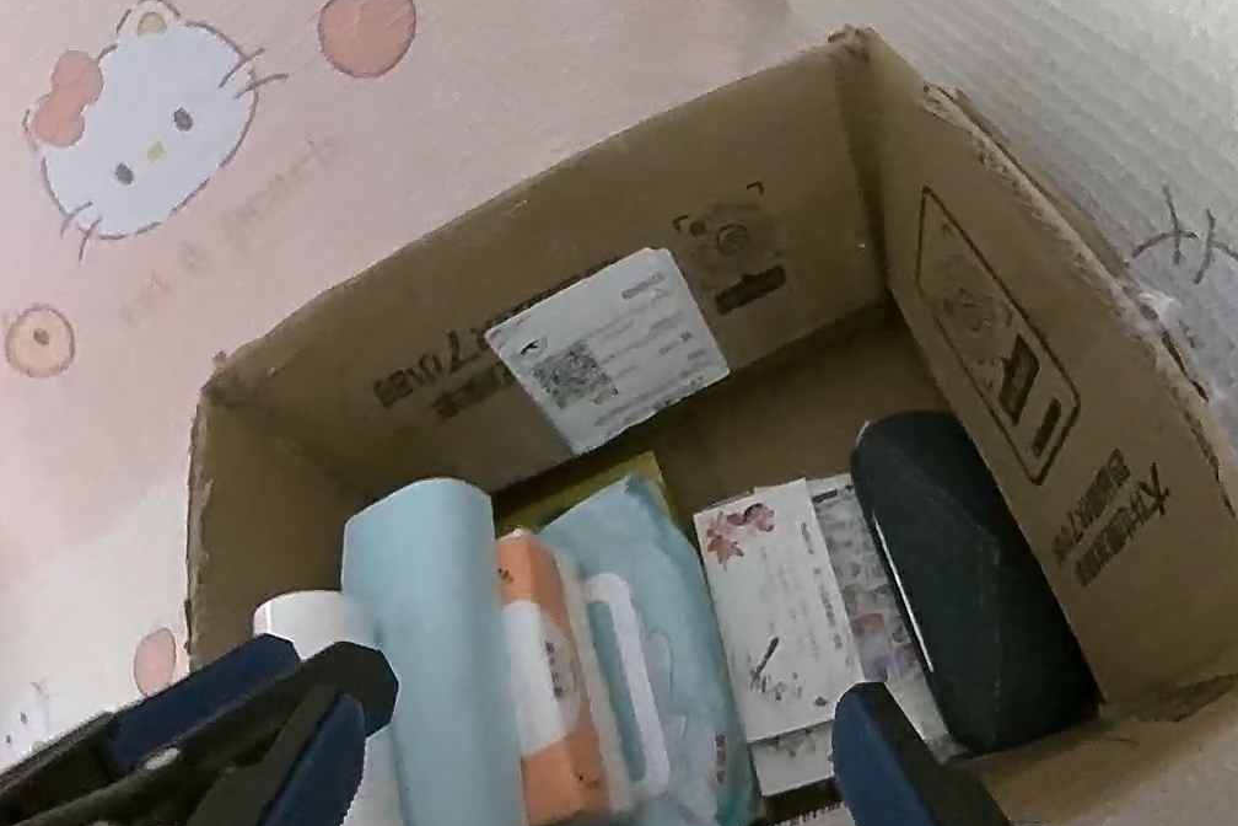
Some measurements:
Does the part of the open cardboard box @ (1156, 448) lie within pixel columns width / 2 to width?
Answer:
Yes.
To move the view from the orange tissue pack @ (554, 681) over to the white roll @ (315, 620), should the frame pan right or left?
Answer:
Left.
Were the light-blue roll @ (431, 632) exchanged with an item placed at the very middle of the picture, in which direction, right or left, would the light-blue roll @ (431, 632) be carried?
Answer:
Right.
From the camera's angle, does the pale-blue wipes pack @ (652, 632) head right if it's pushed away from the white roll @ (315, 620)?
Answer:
Yes.
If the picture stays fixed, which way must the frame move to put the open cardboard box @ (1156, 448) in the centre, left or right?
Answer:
Right.
